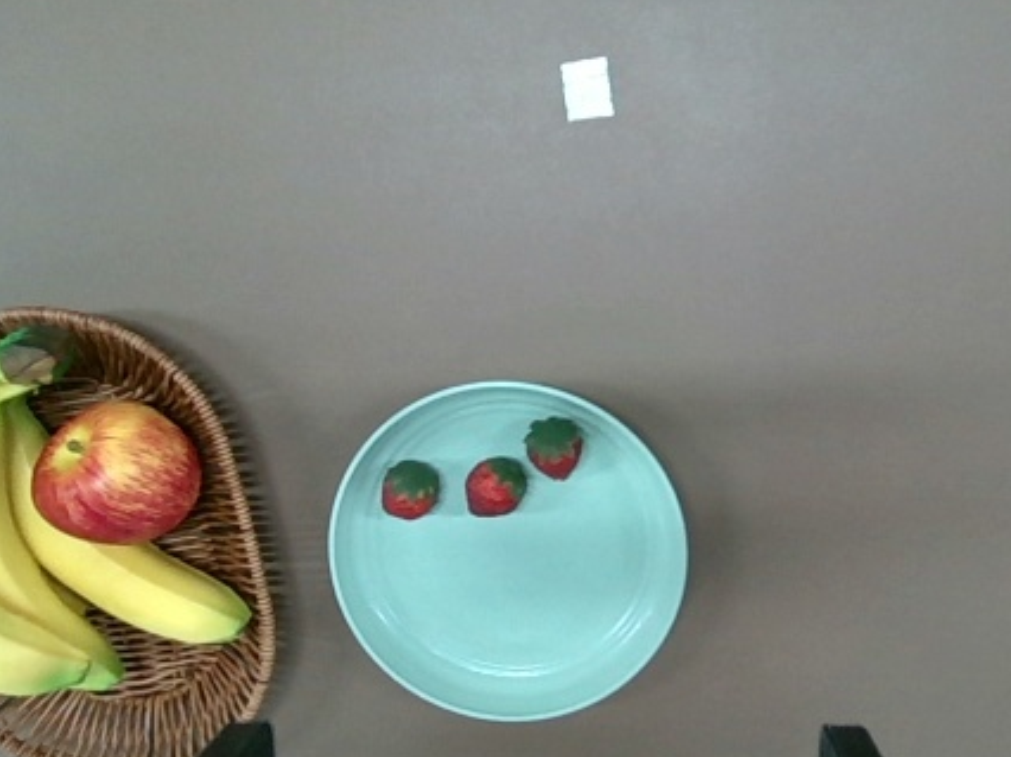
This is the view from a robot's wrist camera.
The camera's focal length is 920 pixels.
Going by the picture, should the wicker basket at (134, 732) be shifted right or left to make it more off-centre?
left
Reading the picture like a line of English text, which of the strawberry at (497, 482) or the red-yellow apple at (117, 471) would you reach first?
the red-yellow apple
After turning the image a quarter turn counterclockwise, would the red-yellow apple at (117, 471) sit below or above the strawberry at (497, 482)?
below
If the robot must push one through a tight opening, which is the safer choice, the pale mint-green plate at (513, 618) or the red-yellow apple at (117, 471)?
the red-yellow apple
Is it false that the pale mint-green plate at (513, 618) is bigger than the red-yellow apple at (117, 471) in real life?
no
